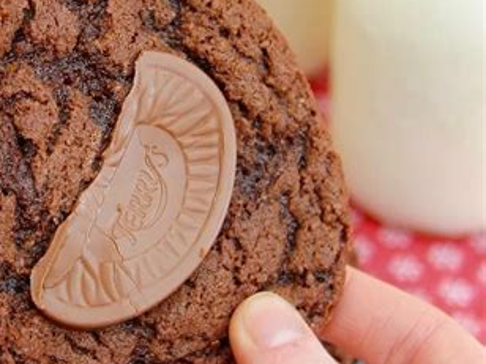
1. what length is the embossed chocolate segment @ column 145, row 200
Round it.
approximately 6 centimeters
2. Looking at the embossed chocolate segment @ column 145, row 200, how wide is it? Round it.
approximately 3 centimeters
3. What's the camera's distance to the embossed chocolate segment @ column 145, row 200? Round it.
approximately 35 centimeters
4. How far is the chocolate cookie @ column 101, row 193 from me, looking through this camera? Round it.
approximately 35 centimeters
